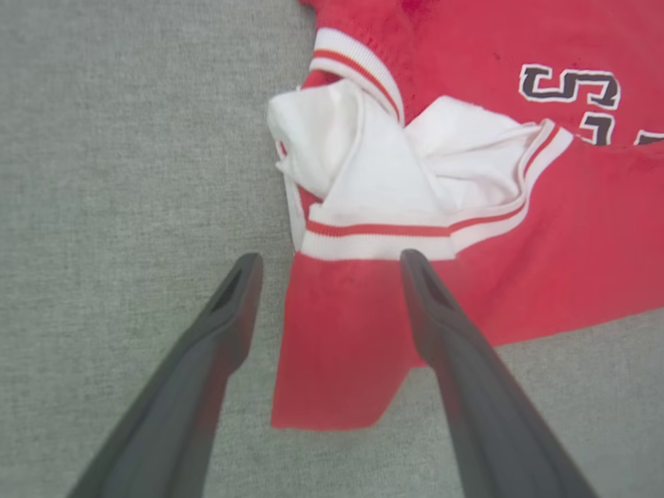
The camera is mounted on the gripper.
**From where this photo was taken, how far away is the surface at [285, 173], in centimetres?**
13.8 centimetres

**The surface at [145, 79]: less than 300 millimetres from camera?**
yes

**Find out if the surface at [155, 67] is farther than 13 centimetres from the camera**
yes

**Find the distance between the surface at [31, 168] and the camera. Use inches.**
5.7 inches

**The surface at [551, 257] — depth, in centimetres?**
16.6 centimetres

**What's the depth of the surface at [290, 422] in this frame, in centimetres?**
14.6 centimetres

